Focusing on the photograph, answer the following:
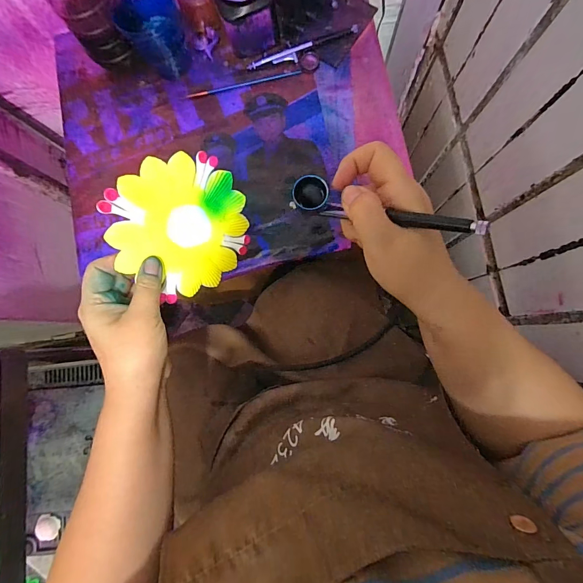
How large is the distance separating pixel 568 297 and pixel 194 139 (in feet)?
1.506

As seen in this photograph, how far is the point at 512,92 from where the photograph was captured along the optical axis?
354 mm

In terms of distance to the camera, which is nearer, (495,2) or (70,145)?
(495,2)

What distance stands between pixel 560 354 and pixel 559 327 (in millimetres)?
30

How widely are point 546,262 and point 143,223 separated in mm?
385

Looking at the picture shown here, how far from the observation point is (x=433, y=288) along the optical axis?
0.239 m

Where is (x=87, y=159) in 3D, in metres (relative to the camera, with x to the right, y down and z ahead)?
(-0.268, -0.174, 0.455)

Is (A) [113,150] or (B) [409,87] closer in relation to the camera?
(A) [113,150]

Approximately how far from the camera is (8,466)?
0.415m

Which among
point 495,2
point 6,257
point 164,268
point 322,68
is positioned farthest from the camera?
point 6,257

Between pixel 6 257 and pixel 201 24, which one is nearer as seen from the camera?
pixel 201 24

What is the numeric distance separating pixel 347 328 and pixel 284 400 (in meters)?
0.126

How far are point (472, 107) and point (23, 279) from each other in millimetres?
727

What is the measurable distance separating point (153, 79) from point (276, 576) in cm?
55.7

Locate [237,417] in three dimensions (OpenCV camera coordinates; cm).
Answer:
(-7.2, 17.0, 46.5)

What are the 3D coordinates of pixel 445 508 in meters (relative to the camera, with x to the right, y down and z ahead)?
(0.088, 0.124, 0.198)

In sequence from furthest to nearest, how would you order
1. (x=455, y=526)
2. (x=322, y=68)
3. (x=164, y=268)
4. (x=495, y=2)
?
(x=322, y=68)
(x=495, y=2)
(x=164, y=268)
(x=455, y=526)

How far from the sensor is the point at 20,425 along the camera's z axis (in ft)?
1.420

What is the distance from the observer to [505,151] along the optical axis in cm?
37.9

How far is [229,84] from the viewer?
46.2 centimetres

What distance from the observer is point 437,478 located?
0.727 ft

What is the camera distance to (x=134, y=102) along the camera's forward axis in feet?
1.551

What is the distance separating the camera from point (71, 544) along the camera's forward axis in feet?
0.876
